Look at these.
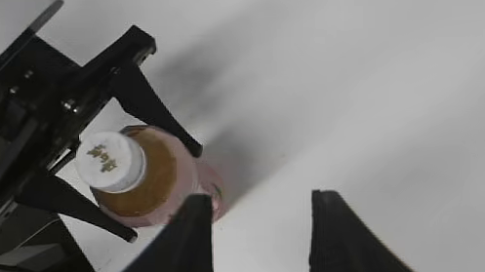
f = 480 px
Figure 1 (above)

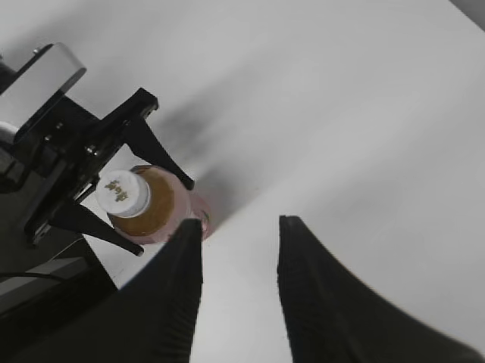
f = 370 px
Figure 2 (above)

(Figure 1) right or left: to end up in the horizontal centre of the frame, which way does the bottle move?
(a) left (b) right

b

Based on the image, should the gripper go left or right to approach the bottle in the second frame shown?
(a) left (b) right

a

